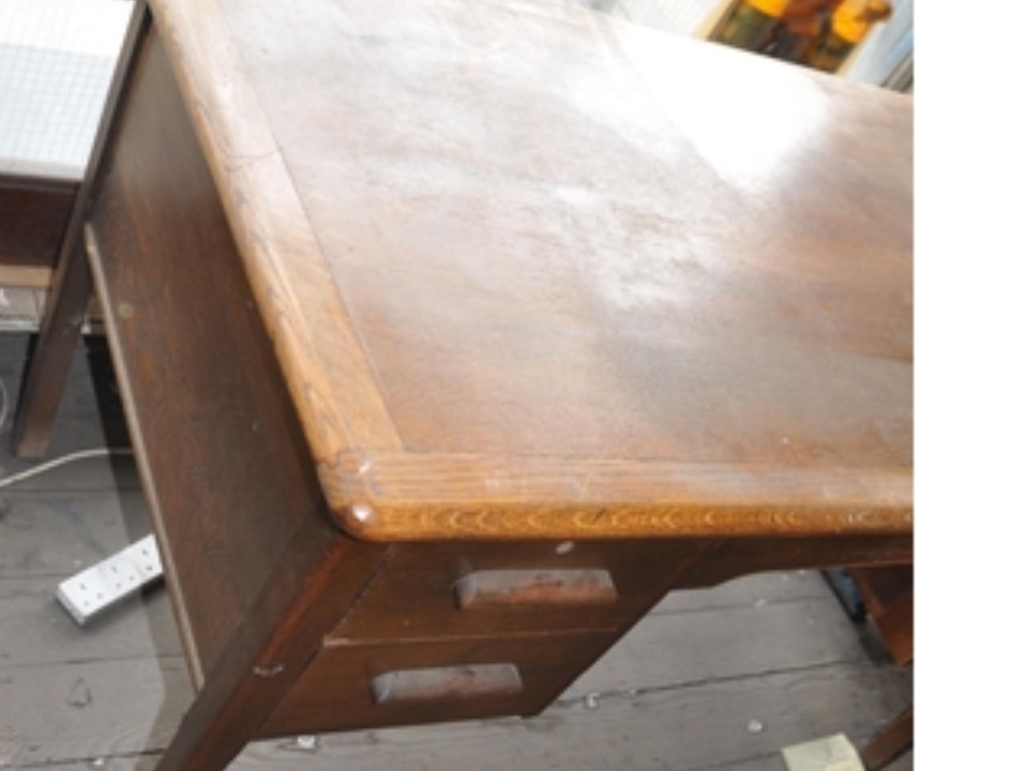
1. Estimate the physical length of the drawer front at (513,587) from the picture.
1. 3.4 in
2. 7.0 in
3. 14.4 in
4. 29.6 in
3
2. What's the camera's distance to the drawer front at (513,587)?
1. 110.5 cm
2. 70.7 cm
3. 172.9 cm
3
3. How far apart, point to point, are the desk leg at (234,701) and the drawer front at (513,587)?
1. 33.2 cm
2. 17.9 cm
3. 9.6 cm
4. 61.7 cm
1
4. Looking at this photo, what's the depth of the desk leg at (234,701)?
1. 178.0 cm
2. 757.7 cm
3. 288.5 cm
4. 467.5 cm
1
